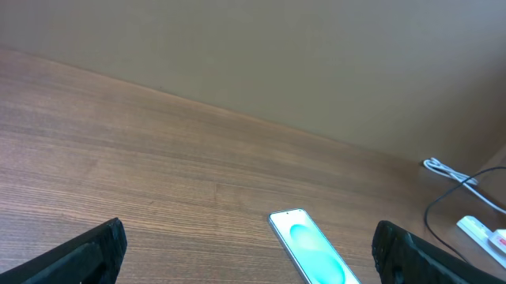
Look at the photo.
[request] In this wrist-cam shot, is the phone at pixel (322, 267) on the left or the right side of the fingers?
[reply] right
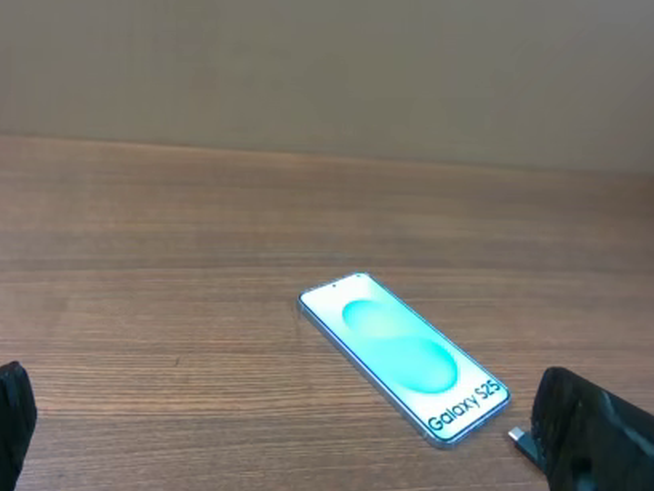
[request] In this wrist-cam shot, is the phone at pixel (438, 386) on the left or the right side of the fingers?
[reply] right
